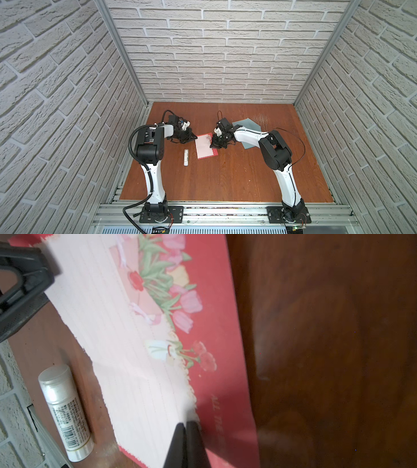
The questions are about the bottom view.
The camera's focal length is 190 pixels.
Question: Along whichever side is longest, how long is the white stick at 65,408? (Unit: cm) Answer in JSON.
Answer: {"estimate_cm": 10.0}

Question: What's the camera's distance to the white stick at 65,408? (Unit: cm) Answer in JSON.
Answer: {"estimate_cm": 18.3}

